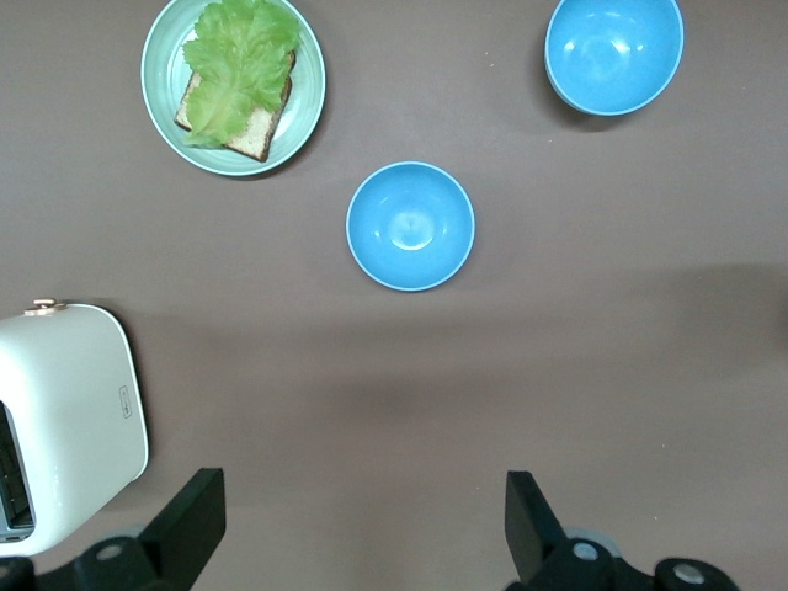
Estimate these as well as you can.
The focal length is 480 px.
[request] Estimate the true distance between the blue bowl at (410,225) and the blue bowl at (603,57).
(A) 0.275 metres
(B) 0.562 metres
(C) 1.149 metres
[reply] (A)
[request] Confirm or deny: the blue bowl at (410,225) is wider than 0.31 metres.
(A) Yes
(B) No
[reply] (B)
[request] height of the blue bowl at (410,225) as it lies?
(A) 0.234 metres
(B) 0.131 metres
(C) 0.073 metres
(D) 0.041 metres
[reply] (D)
